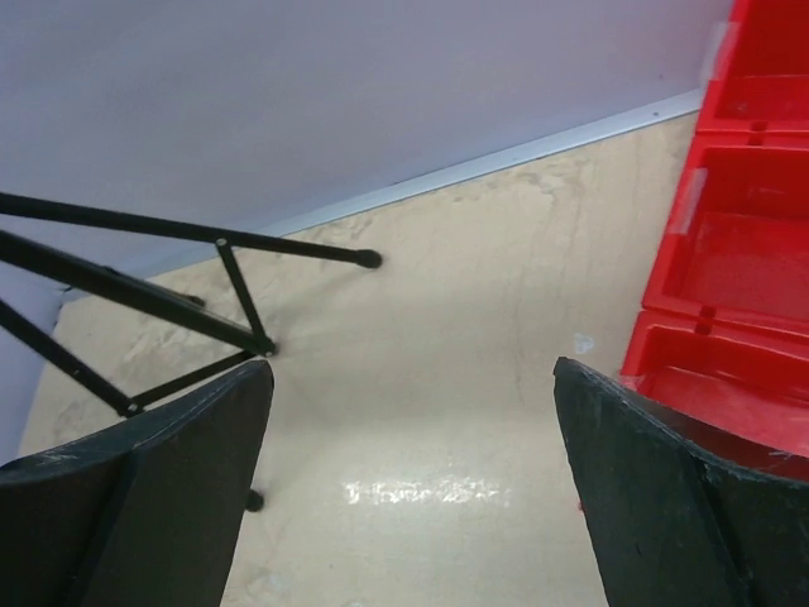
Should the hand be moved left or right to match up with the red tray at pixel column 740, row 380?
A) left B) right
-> B
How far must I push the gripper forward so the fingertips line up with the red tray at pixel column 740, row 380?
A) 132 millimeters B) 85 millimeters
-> B
